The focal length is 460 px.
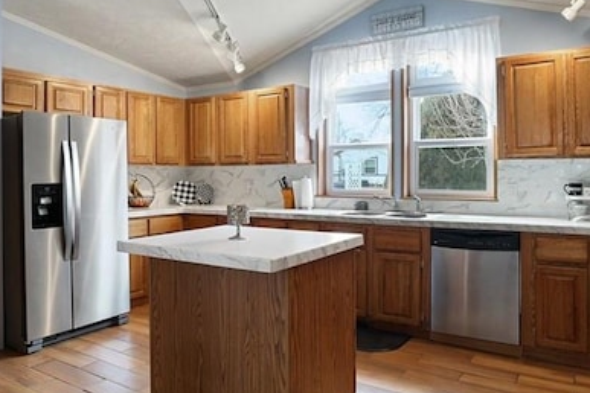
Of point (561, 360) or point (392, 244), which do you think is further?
point (392, 244)

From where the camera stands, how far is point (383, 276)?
11.9 feet

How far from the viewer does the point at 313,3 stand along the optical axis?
13.2 ft

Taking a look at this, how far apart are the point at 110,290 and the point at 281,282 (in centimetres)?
245

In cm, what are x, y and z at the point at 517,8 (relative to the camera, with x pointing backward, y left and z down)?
(-348, -176, -149)

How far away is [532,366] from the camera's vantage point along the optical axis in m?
2.98

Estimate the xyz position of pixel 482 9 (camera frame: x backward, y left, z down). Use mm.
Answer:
(-3625, -1536, -1529)

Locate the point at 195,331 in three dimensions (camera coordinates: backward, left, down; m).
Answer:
(-2.22, 0.47, 0.64)

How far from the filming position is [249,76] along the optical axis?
16.6 feet

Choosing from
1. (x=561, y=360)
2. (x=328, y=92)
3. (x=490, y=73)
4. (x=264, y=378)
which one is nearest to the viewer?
(x=264, y=378)

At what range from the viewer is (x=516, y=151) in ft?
11.1

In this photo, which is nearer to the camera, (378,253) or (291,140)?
(378,253)

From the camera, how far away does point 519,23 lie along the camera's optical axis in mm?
3481

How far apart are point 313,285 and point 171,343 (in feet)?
2.60

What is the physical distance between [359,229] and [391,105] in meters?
1.26

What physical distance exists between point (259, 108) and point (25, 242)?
240cm

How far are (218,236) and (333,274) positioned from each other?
62 cm

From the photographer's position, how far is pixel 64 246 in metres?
3.54

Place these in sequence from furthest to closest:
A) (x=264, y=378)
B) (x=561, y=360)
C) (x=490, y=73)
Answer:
1. (x=490, y=73)
2. (x=561, y=360)
3. (x=264, y=378)

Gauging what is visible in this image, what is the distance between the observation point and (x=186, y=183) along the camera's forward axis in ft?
17.8

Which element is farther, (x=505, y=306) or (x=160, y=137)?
(x=160, y=137)

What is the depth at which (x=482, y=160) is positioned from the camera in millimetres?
3837

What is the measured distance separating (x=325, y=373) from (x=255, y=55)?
11.4 feet
